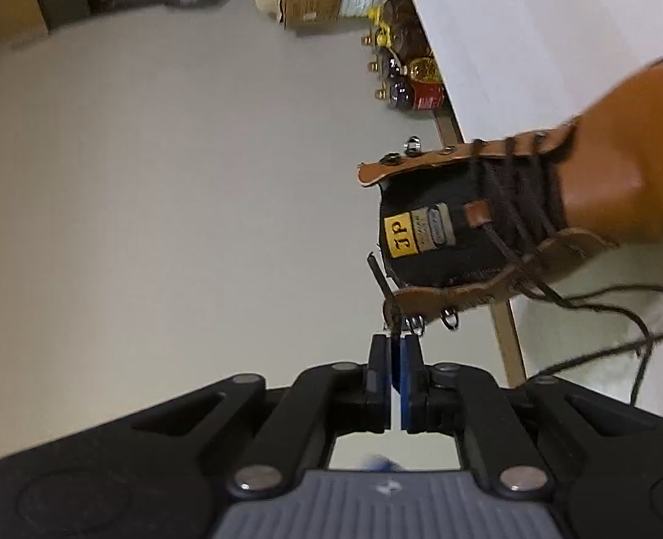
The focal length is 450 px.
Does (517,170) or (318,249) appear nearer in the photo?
(517,170)

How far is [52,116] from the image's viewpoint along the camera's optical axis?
5.828 ft

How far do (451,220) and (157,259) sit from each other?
5.324 ft

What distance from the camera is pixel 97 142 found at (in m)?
1.773

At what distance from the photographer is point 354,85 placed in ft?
6.440

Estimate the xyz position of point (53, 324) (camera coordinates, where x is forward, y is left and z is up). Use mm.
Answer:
(1591, 1133, -228)

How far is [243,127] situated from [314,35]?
606 millimetres

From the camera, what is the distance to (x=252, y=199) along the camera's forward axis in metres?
1.791

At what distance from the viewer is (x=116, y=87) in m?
1.838

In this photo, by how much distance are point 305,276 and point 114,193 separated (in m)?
0.877

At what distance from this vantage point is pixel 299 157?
6.093ft

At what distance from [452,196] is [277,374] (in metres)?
1.474

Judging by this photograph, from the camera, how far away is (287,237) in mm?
1775

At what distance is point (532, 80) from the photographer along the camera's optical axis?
389 mm

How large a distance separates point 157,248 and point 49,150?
754 millimetres

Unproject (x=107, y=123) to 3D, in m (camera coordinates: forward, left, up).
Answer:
(1.795, 1.022, 0.627)

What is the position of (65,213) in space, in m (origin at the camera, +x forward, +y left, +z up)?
(1.692, 1.139, 0.218)

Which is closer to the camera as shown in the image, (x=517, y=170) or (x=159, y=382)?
(x=517, y=170)

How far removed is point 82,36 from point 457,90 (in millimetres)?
2203

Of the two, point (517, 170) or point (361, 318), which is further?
point (361, 318)

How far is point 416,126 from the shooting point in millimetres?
1956
